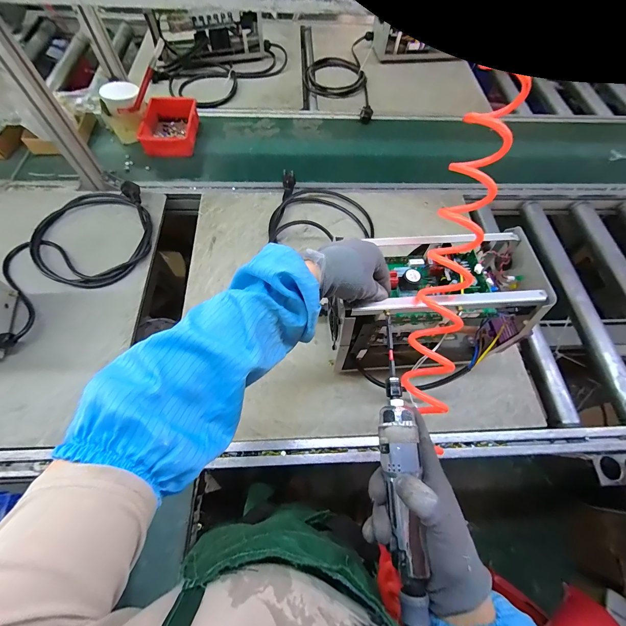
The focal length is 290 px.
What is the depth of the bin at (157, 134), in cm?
84.4
